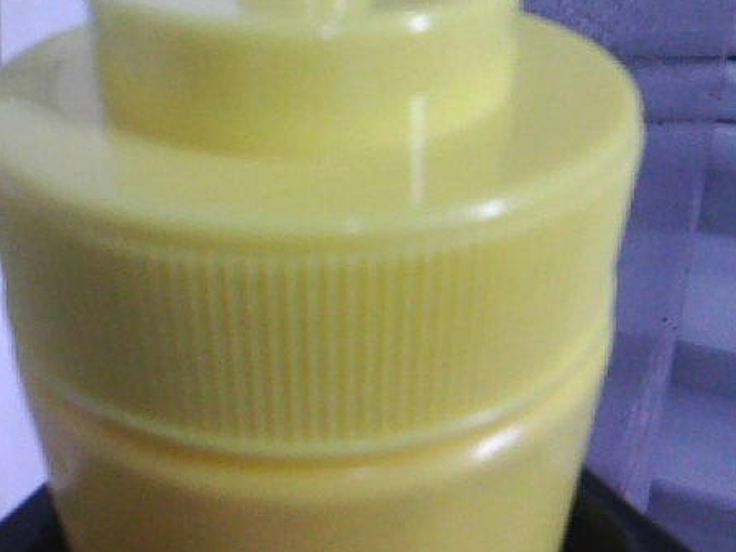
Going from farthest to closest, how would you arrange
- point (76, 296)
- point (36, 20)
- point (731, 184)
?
point (731, 184), point (36, 20), point (76, 296)

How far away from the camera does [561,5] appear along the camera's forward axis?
359 mm

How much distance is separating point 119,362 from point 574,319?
3.9 cm

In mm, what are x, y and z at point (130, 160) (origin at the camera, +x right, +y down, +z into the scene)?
(-18, -9, 61)

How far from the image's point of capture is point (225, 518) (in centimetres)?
6.6

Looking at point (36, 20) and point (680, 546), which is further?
point (36, 20)

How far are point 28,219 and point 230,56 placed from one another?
19mm

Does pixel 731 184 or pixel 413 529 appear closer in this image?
pixel 413 529

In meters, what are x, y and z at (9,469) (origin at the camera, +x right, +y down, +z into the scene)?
(-0.117, 0.063, 0.256)

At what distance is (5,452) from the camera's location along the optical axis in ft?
0.83

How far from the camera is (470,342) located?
0.204 ft

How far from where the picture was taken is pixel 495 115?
0.07 meters

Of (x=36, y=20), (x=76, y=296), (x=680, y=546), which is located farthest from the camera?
(x=36, y=20)

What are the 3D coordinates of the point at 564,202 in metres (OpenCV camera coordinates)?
(0.015, -0.006, 0.063)

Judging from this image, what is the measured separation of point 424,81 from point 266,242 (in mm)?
19

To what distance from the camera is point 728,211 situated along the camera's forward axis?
0.88 metres

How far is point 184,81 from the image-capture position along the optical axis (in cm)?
6.2

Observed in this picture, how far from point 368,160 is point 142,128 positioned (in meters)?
0.02

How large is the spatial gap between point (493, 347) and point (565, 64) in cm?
3.3

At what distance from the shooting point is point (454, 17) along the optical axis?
0.06 metres

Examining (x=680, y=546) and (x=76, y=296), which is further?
(x=680, y=546)

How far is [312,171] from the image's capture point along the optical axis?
60 millimetres

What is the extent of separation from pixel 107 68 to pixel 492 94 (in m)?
0.03
